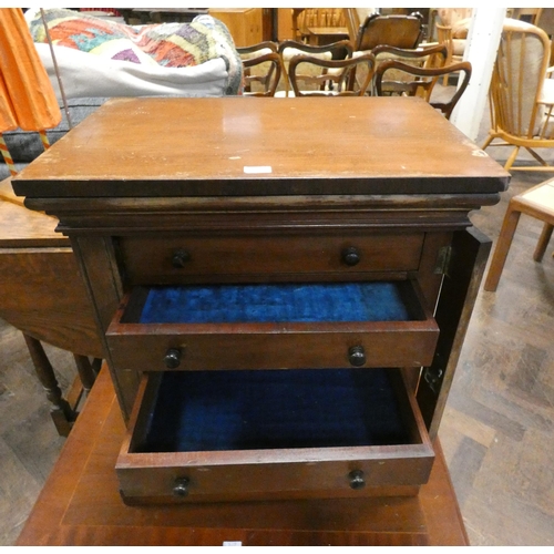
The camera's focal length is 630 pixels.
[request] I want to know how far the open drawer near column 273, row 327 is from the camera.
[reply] 67.6 centimetres
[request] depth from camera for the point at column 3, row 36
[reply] 77.1 centimetres
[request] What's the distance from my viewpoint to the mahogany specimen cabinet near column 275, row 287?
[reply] 76.5 centimetres
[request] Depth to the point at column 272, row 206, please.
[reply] 64.3 centimetres
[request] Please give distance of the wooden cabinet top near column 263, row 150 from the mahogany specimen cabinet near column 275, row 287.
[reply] 17.1 centimetres
